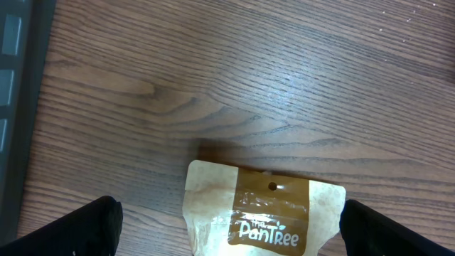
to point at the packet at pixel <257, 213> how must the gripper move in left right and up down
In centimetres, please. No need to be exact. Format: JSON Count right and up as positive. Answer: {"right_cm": 2, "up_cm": -8}
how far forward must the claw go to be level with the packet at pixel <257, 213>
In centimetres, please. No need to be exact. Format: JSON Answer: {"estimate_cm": 7}
